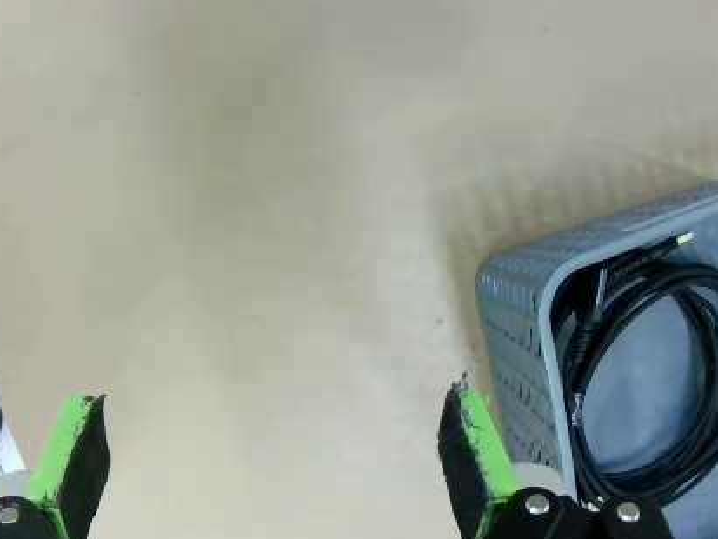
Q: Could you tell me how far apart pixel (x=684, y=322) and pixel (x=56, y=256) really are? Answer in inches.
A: Around 16 in.
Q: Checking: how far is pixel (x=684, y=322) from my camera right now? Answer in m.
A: Around 0.38 m.
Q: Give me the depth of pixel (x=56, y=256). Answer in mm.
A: Around 341 mm.
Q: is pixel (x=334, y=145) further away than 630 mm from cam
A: Nope.
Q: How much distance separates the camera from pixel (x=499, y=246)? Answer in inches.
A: Around 15 in.
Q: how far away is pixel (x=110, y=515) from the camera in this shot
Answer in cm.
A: Around 36 cm.
